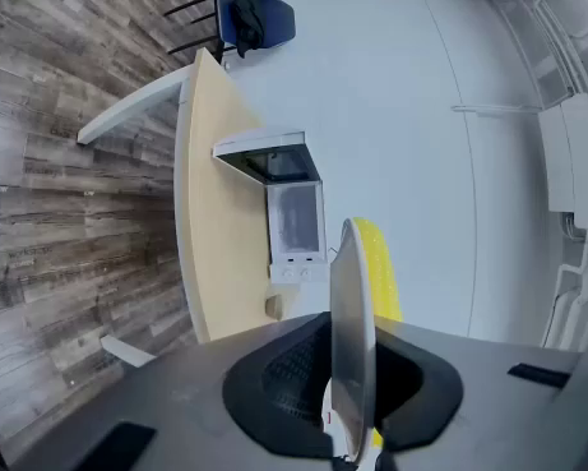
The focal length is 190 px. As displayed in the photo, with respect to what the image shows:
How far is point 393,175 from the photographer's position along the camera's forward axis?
3.476ft

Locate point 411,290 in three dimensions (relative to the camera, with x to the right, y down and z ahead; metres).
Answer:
(0.777, 0.390, 1.133)

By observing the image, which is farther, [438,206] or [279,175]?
[438,206]

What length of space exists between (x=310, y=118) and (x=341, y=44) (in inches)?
26.72

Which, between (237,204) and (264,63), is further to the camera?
(264,63)

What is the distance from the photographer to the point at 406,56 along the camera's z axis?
0.904 m

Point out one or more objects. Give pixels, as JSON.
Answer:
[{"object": "plate", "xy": [348, 340]}, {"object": "corn", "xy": [379, 269]}]

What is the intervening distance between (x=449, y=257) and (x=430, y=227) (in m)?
0.265

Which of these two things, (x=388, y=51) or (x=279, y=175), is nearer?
(x=279, y=175)

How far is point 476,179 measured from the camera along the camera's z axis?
36.68 inches

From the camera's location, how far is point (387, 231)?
1.116 m

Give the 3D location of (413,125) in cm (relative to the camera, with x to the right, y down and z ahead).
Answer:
(76.6, -72.2, 98.1)

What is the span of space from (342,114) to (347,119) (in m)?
0.050

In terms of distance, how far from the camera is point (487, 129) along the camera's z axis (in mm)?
846

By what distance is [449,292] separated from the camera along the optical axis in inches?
42.29

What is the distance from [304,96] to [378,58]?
63.1 cm

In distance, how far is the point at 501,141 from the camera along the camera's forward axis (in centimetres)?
82.7

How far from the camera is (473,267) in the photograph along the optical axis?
1013 millimetres
